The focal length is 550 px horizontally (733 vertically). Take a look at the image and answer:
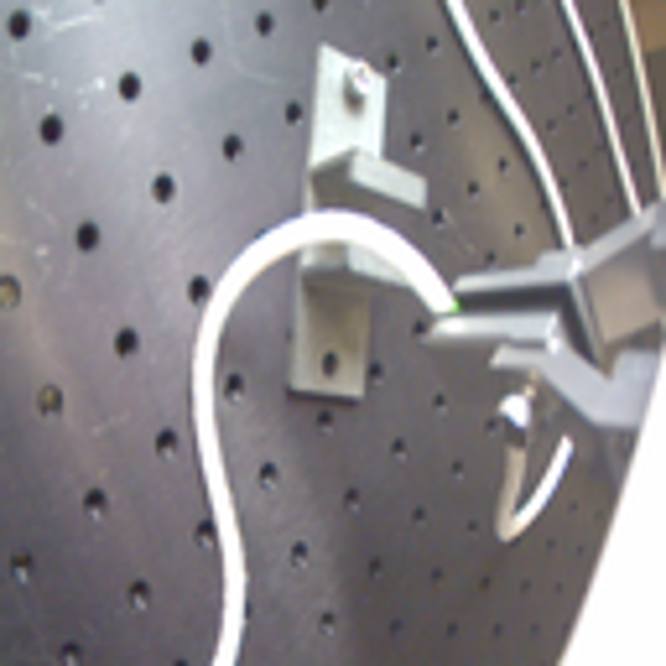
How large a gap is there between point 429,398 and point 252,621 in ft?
0.300

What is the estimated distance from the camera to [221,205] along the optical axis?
15.7cm

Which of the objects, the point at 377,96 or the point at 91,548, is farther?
the point at 377,96

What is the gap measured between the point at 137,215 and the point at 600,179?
263 millimetres

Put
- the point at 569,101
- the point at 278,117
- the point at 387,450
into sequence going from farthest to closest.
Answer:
the point at 569,101 > the point at 387,450 > the point at 278,117

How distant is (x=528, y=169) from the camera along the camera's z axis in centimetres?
24.7

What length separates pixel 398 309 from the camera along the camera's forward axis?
0.650 feet

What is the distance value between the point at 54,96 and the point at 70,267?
0.116ft

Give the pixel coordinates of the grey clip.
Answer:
(340, 241)

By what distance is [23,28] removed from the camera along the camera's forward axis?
0.466 feet

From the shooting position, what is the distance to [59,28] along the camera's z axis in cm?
12.7

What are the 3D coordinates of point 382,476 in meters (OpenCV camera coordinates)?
(0.016, 0.038, 0.195)

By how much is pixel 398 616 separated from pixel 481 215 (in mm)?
128

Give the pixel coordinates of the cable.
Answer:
[267,241]

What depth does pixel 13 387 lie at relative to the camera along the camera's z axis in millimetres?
123

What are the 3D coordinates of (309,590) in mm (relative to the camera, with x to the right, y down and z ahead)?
(-10, 64, 177)

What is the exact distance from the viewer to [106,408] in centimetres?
13.8

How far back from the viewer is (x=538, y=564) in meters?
0.259

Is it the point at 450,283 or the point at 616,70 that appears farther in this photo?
the point at 616,70
